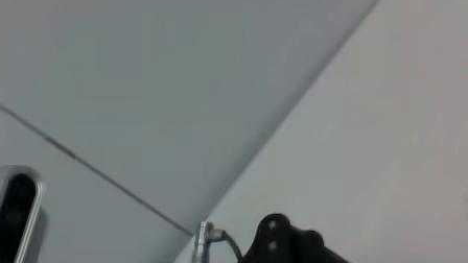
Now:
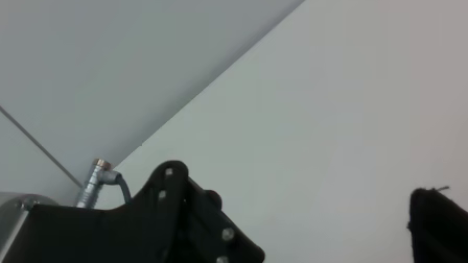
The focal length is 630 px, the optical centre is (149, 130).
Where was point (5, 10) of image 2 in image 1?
[85, 82]
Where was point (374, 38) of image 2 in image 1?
[448, 34]
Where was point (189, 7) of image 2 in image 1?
[256, 42]
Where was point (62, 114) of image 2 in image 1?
[154, 166]
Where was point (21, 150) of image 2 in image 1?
[123, 208]
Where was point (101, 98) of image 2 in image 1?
[189, 144]
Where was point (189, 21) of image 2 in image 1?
[259, 54]
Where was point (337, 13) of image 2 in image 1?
[406, 16]
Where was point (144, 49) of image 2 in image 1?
[220, 90]
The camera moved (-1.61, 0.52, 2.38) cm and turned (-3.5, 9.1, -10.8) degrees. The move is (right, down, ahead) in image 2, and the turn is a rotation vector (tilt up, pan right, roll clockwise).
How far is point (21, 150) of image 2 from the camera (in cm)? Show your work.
In image 1: (123, 208)
Lens distortion: small
With the camera's turn undone = (123, 208) rotated by (3.5, -9.1, 10.8) degrees = (11, 155)
Disparity in x = 11 - 21 = -10 px
Pixels from centre = 11 - 149 = -138 px
Depth = (focal length * move right - pixels from centre * move ahead) / disparity = (630 * (-1.61) - (-138) * 2.38) / (-10) = (-1014.3 - (-328.44)) / (-10) = -685.86 / (-10) = 68.6 cm
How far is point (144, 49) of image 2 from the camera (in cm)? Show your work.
In image 1: (220, 90)
Lens distortion: small
With the camera's turn undone = (220, 90) rotated by (3.5, -9.1, 10.8) degrees = (130, 56)
Disparity in x = 130 - 144 = -14 px
Pixels from centre = 130 - 149 = -19 px
Depth = (focal length * move right - pixels from centre * move ahead) / disparity = (630 * (-1.61) - (-19) * 2.38) / (-14) = (-1014.3 - (-45.22)) / (-14) = -969.08 / (-14) = 69.2 cm
